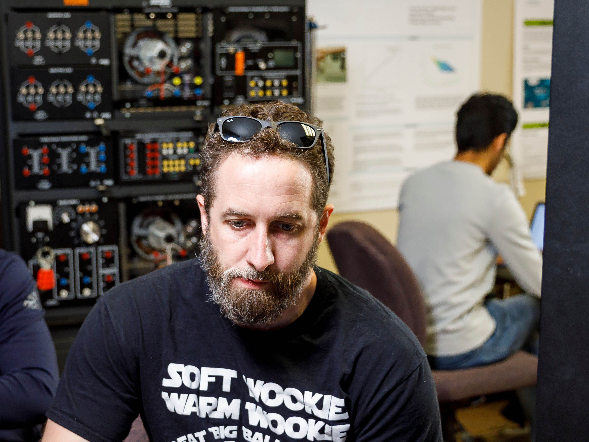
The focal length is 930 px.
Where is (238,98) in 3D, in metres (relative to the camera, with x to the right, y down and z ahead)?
(-0.20, -0.43, 3.31)

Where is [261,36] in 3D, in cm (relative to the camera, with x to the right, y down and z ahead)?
(-12, -64, 334)

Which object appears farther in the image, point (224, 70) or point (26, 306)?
point (224, 70)

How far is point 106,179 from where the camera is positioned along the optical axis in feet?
10.3

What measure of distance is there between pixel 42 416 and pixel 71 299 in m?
1.18

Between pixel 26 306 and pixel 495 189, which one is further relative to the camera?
pixel 495 189

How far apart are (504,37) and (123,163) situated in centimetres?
217

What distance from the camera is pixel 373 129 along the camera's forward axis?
13.6 feet

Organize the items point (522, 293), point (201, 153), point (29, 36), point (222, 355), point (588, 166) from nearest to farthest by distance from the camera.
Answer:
point (588, 166) → point (222, 355) → point (201, 153) → point (29, 36) → point (522, 293)

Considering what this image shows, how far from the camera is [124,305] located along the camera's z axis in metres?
1.48

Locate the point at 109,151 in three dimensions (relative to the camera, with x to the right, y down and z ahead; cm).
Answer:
(-63, -24, 315)

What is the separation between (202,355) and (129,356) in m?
0.12

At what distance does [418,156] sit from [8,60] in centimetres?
199

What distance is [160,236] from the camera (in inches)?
128

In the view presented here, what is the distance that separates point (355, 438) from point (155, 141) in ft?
6.50

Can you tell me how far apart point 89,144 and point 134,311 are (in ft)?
5.74

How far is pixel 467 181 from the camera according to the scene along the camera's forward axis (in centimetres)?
316

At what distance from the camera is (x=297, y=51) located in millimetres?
3388

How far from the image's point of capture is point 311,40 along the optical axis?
3583mm

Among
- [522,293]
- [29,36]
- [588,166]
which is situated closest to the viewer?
[588,166]

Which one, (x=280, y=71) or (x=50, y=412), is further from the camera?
(x=280, y=71)

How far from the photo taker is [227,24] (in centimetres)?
327

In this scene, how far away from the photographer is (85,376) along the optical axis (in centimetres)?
144
